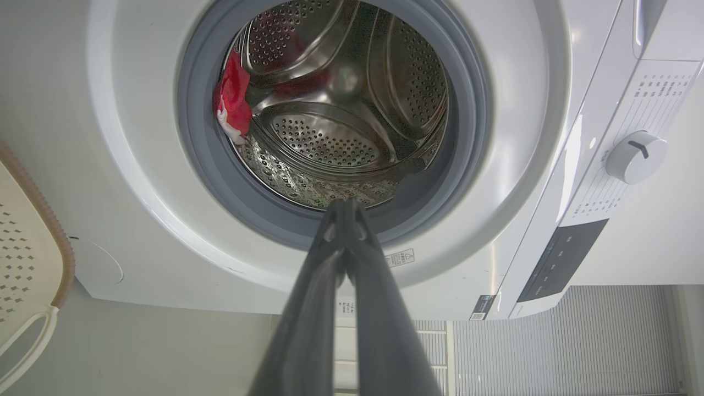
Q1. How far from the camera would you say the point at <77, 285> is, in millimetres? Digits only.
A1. 479

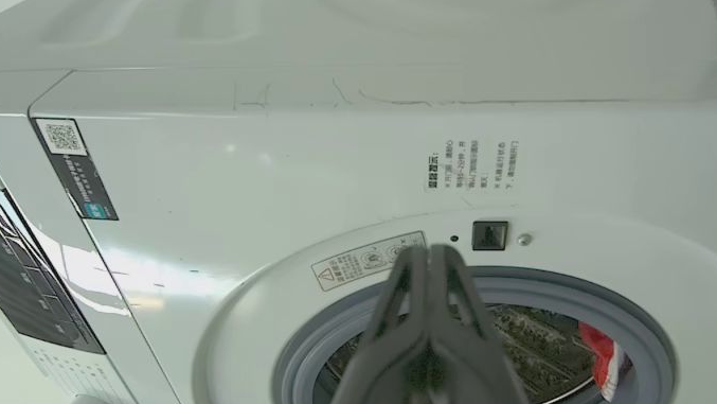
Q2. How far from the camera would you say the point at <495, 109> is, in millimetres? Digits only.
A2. 252

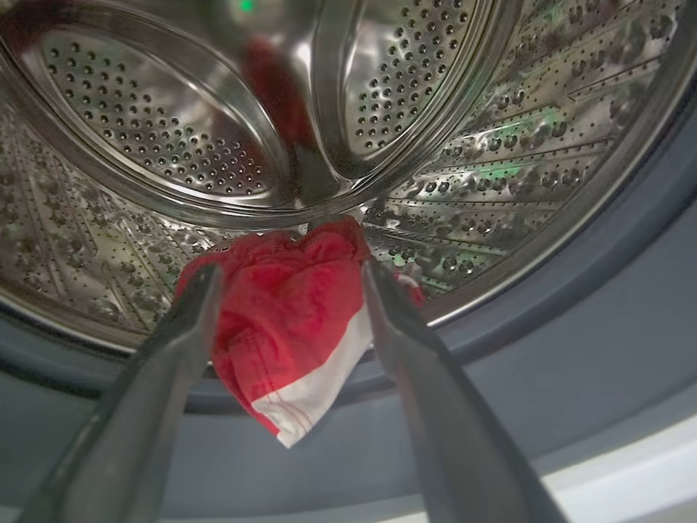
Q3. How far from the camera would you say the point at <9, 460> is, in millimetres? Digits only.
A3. 112

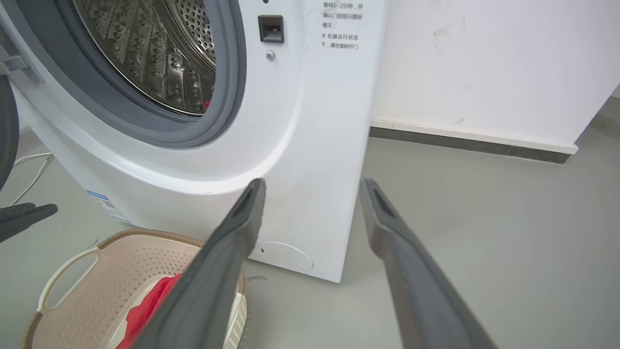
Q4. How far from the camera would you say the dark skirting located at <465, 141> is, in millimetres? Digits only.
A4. 819

